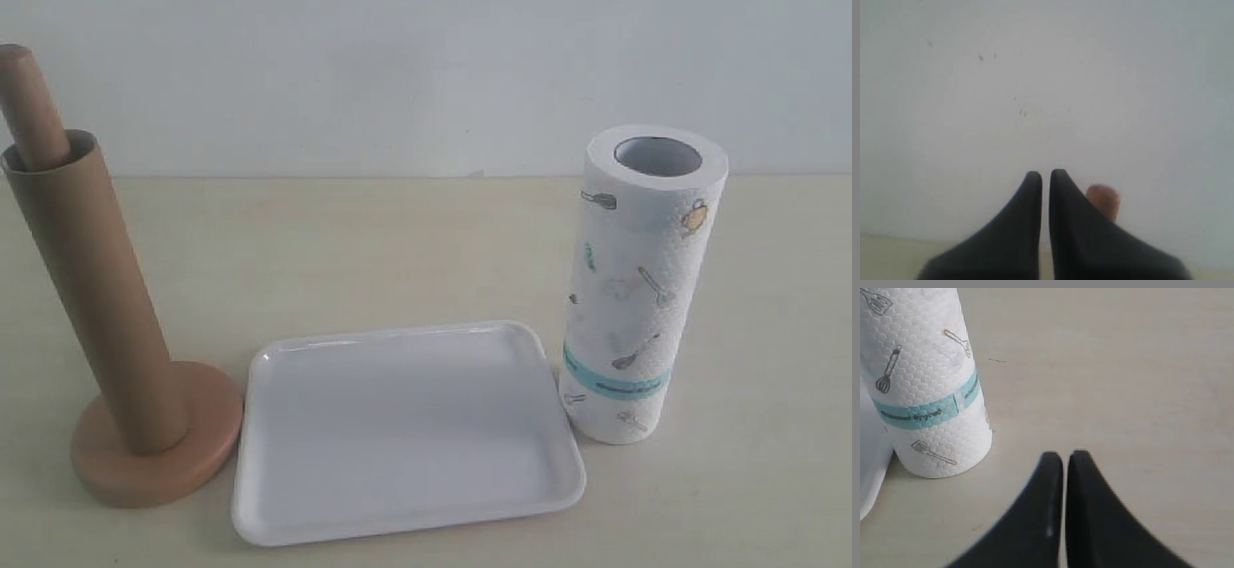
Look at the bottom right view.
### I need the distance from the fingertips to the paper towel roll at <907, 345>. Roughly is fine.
Something like 19 cm.

